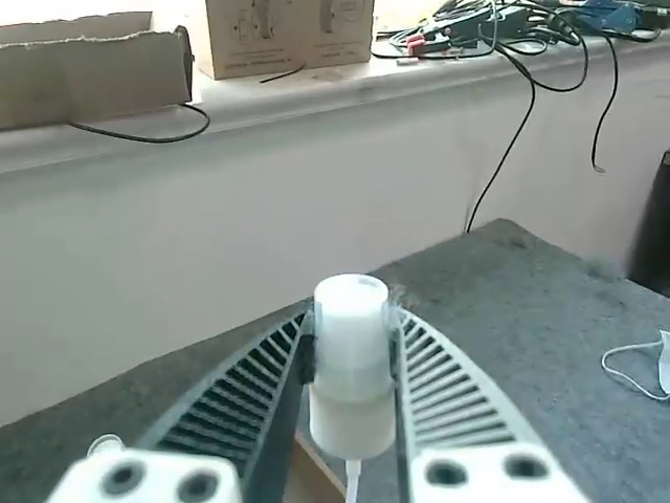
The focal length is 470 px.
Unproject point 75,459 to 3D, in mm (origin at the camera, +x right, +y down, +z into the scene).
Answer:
(-224, 181, 410)

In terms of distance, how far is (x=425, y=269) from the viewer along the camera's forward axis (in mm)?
663

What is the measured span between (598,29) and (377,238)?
0.431 meters

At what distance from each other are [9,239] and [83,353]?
13.5 cm

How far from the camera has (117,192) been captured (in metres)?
0.411

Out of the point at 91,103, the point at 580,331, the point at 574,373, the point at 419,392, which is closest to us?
the point at 419,392

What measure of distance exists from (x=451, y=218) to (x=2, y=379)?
1.875 ft

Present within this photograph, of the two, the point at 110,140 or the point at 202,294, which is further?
the point at 202,294

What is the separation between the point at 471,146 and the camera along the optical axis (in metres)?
0.649

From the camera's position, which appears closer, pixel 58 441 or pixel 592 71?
pixel 58 441

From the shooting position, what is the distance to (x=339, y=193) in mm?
555

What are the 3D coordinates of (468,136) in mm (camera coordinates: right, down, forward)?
(179, -152, 635)

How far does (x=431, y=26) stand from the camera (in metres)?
0.584

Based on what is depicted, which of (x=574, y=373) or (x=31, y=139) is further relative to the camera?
(x=574, y=373)

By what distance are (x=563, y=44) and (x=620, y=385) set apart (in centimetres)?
43.0

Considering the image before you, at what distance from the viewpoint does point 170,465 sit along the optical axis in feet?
0.247

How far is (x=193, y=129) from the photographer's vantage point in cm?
37.3

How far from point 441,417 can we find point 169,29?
354 mm

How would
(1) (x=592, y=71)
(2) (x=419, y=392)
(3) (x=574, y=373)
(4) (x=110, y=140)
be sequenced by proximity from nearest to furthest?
1. (2) (x=419, y=392)
2. (4) (x=110, y=140)
3. (3) (x=574, y=373)
4. (1) (x=592, y=71)

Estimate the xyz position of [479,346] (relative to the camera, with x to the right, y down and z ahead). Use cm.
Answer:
(16.2, 10.7, 53.0)

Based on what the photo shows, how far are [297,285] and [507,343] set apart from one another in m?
0.252

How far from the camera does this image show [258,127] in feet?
1.494

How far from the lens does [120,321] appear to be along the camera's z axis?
0.466 meters
